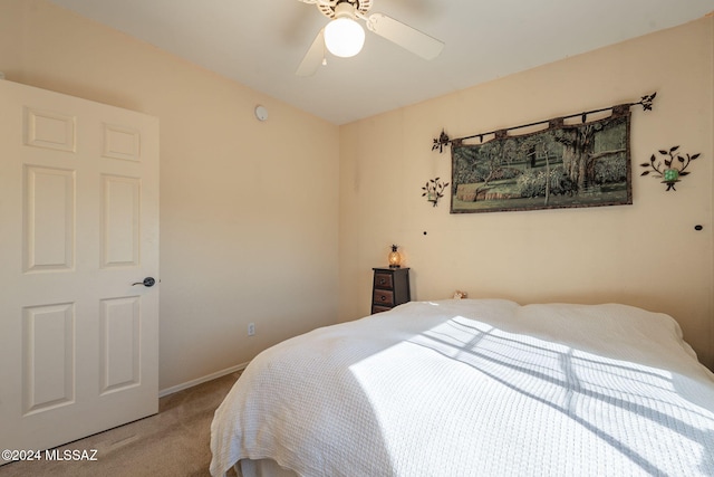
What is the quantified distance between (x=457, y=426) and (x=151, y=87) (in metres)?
2.88

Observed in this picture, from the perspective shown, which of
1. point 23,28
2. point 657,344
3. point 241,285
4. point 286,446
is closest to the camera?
point 286,446

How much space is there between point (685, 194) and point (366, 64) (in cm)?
239

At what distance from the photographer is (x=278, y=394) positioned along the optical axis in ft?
3.78

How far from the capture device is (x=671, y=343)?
1.47 m

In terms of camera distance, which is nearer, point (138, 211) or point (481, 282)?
point (138, 211)

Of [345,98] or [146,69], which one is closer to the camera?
[146,69]

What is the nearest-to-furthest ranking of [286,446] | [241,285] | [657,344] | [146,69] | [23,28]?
[286,446], [657,344], [23,28], [146,69], [241,285]

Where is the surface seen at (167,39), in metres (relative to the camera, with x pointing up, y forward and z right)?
(1.45, 2.22, -1.38)

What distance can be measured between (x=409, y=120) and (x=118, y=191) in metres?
2.62

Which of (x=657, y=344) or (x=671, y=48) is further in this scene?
(x=671, y=48)

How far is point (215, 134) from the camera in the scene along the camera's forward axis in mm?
2668

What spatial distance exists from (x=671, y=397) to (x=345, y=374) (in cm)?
102

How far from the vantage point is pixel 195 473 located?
5.14 ft

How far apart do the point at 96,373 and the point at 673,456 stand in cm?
264

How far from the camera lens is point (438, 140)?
2.99m

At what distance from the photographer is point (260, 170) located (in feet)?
9.86

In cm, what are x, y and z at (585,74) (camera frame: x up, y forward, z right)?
(123, 228, 172)

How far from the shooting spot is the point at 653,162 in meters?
2.04

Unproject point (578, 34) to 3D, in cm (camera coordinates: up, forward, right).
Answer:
(140, 208, 152)

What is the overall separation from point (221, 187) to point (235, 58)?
105 cm

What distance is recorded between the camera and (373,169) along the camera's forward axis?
349 cm

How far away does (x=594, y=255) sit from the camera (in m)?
2.23
